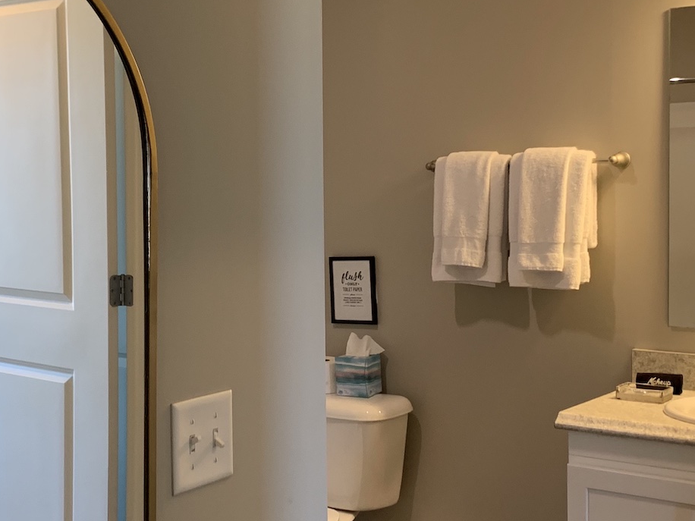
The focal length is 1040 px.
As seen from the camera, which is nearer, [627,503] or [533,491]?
[627,503]

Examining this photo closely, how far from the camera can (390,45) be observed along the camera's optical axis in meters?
3.52

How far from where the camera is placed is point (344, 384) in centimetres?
350

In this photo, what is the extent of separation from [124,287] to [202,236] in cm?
15

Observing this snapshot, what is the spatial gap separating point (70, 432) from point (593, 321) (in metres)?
2.33

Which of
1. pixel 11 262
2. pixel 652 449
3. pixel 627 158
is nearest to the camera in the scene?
pixel 11 262

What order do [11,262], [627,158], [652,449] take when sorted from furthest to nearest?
1. [627,158]
2. [652,449]
3. [11,262]

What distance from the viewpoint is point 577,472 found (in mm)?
2694

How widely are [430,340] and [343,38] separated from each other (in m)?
1.09

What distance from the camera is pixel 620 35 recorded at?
3076 millimetres

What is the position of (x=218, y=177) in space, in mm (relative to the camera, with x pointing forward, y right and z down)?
(1261, -158, -101)

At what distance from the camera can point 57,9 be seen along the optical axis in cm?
103

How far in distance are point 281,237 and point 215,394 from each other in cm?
23

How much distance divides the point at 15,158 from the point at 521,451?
2.57 metres

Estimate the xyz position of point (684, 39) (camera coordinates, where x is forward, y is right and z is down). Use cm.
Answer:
(296, 95, -62)

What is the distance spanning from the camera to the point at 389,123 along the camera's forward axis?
3543mm

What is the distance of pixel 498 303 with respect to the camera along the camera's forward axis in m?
3.34

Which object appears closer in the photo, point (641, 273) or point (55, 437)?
point (55, 437)

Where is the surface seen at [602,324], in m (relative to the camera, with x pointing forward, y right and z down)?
(3.16, 0.76, 0.19)

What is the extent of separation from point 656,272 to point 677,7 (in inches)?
29.8

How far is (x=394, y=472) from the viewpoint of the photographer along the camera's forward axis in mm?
3477

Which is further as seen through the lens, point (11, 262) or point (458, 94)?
point (458, 94)

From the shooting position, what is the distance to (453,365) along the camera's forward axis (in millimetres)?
3448
